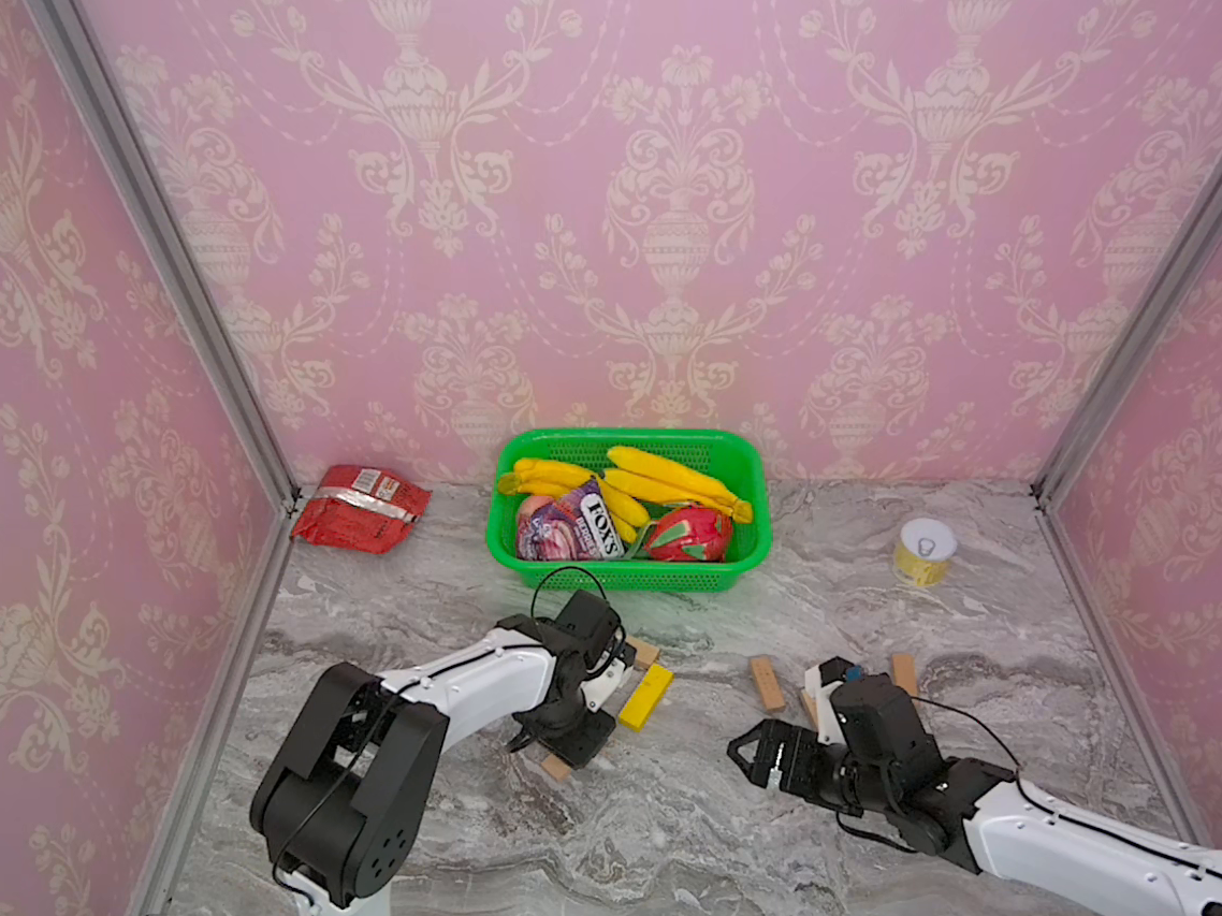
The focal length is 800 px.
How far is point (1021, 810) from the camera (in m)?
0.59
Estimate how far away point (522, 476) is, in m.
1.11
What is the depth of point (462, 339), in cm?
106.0
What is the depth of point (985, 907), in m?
0.85
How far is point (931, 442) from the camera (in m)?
1.20
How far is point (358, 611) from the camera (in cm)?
109.2
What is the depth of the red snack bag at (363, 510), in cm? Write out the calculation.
Actual span ≈ 15.9 cm
Endpoints: (309, 500), (417, 521)
Span in the image = sqrt((417 - 309)^2 + (521 - 500)^2) = 110 px
Distance = focal length * actual span / span in the image = 800 * 15.9 / 110 = 115.6 cm
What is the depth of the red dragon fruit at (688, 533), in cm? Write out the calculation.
Actual span ≈ 12.2 cm
Endpoints: (643, 533), (733, 533)
Span in the image = 733 - 643 = 90 px
Distance = focal length * actual span / span in the image = 800 * 12.2 / 90 = 108.4 cm
